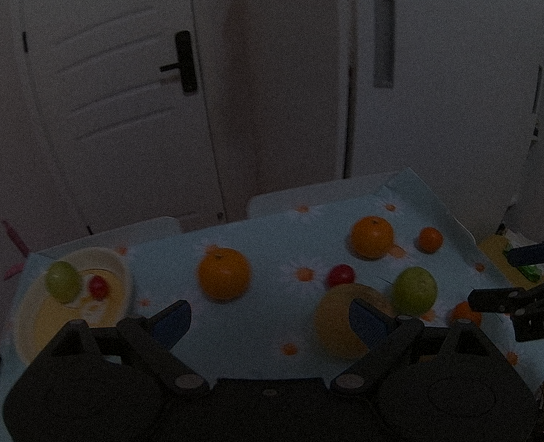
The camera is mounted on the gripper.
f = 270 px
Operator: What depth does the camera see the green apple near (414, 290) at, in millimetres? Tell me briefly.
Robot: Estimated at 239 millimetres.
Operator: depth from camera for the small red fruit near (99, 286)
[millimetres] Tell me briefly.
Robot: Somewhere near 284 millimetres.
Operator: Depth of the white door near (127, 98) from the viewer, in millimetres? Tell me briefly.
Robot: Around 951 millimetres.
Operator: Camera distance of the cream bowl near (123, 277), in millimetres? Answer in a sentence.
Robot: The cream bowl near (123, 277) sits about 303 millimetres away.
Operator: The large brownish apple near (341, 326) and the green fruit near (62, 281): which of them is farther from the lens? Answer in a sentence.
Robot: The more distant is the green fruit.
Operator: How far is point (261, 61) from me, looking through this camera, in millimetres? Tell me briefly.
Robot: 785 millimetres or so.
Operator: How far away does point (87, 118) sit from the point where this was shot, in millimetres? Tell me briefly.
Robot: Maybe 929 millimetres.
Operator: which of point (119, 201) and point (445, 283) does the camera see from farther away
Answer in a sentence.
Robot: Point (119, 201) is more distant.
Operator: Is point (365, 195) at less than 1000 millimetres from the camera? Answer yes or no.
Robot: yes
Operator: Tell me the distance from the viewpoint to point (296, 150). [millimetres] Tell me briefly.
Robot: Depth: 690 millimetres.
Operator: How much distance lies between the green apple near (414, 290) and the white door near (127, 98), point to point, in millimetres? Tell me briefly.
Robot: Roughly 1190 millimetres.
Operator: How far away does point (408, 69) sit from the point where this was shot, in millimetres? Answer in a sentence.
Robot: The camera is 401 millimetres from point (408, 69).
